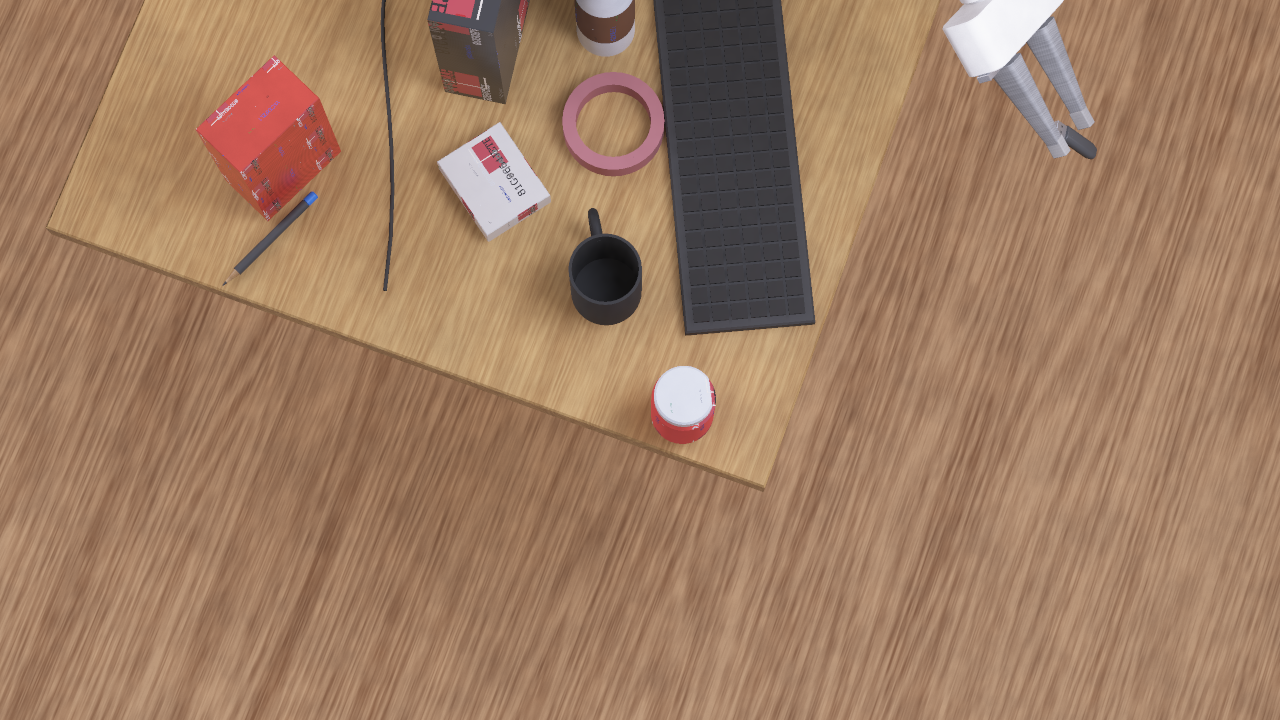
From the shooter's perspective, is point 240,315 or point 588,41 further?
point 240,315

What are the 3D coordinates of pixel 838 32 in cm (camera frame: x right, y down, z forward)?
(20.4, -33.6, 247.6)

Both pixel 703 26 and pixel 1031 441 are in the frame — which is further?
pixel 1031 441

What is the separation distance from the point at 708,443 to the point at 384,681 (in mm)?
835

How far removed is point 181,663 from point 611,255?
0.980 m

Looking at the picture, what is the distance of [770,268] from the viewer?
240.7cm

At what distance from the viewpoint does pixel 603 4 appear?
2329mm

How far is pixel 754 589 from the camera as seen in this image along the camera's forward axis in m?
3.076

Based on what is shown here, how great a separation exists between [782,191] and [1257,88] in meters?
1.061

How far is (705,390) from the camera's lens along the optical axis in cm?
229.7

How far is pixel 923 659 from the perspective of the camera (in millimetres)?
3058

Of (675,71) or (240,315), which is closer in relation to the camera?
(675,71)

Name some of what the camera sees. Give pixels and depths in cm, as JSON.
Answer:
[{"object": "plug", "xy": [1077, 141], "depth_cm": 206.4}]

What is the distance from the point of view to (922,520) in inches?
121.82

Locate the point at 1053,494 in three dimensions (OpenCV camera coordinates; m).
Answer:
(0.531, 0.173, 3.101)

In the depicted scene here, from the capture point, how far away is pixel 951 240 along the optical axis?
3171mm

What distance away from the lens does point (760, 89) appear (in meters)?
2.445

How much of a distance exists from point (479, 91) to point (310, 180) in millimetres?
193
